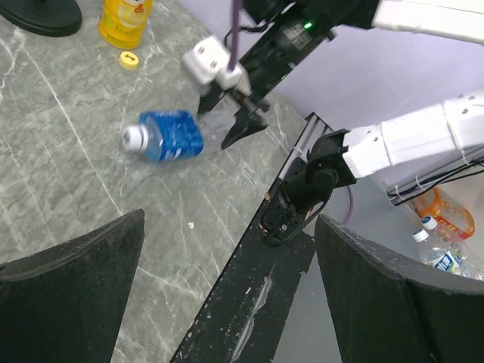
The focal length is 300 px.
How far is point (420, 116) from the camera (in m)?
0.37
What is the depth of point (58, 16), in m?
0.45
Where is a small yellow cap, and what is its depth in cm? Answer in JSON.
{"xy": [128, 60], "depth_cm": 48.7}
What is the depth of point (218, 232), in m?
0.43
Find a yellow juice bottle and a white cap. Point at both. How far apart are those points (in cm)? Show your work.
Yellow juice bottle: pixel (125, 17), depth ≈ 45.3 cm
White cap: pixel (134, 134), depth ≈ 38.4 cm
Gap in the image plane ≈ 19.8 cm
Depth gap = 45.3 - 38.4 = 6.9 cm
Total distance = √(gap in the image plane² + depth gap²) = √(19.8² + 6.9²) = 21.0 cm
